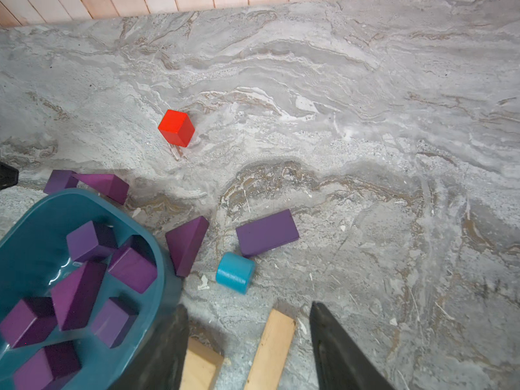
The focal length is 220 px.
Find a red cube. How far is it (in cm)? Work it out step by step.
Pixel: (176, 129)
Edges: (169, 143), (184, 112)
Apparent size = sqrt((184 - 169)^2 + (143 - 112)^2) = 34 px
Actual size: about 4.3 cm
Depth = focal length * actual size / apparent size = 220 * 4.3 / 34 = 27.8 cm
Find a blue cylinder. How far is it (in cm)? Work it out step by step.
Pixel: (235, 272)
Edges: (218, 266), (250, 278)
Apparent size = sqrt((250 - 218)^2 + (278 - 266)^2) = 34 px
Actual size: about 3.1 cm
Depth = focal length * actual size / apparent size = 220 * 3.1 / 34 = 20.1 cm
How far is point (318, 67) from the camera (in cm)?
31.9
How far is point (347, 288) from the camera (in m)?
0.21
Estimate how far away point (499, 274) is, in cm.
19.8
